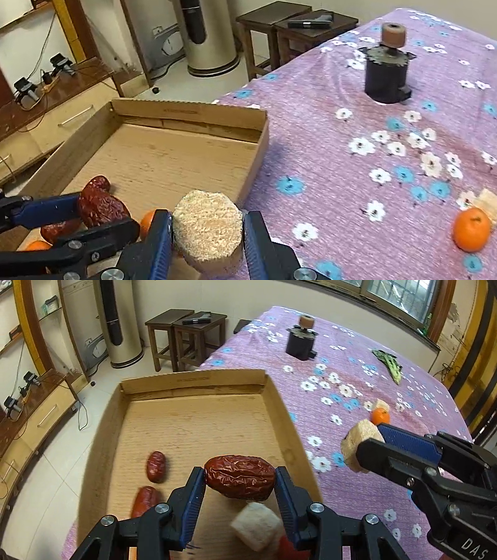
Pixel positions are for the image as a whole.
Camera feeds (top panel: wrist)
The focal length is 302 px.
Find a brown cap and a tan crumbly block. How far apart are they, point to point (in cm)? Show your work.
Brown cap: at (393, 36), depth ≈ 28.9 cm
Tan crumbly block: at (208, 232), depth ≈ 11.8 cm
Gap in the image plane ≈ 27.2 cm
Depth gap = 28.9 − 11.8 = 17.1 cm
Total distance = √(gap in the image plane² + depth gap²) = √(27.2² + 17.1²) = 32.1 cm
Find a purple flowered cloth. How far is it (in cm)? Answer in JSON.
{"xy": [394, 195], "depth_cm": 23.1}
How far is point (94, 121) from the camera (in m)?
0.35
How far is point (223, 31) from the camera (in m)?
1.94
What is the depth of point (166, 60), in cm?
227.7
